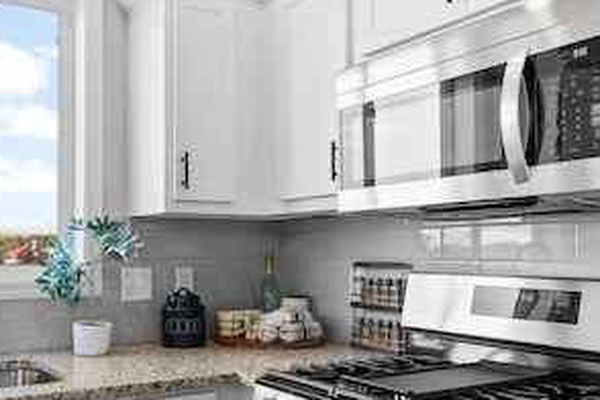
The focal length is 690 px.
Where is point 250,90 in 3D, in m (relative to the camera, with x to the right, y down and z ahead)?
(-0.19, -0.38, 2.46)

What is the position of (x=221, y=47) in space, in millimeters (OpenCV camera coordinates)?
(-278, -513, 2402)

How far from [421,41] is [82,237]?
1.31 meters

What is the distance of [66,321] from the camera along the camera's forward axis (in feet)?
7.56

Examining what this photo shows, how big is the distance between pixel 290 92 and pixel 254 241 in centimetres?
68

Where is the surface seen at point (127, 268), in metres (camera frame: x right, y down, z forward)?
(-0.63, 0.25, 2.44)

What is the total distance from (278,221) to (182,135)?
0.68 m

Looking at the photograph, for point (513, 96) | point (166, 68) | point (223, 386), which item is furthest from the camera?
point (166, 68)

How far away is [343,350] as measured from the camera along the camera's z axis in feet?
7.87

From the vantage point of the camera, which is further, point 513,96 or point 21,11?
point 21,11

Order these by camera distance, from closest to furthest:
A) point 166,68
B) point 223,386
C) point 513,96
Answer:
point 513,96
point 223,386
point 166,68

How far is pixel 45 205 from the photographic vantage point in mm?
2432

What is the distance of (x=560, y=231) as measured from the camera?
6.29ft

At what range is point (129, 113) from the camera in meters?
2.49

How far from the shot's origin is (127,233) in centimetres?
229

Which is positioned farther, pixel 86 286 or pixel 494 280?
pixel 86 286

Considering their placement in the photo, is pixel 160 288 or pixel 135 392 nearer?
pixel 135 392

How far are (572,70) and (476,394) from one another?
0.71 meters

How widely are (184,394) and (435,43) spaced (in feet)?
3.62

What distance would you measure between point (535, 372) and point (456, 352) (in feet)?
0.84

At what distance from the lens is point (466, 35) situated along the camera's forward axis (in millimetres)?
1719

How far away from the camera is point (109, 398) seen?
1.69 m

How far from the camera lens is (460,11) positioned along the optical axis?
182 centimetres
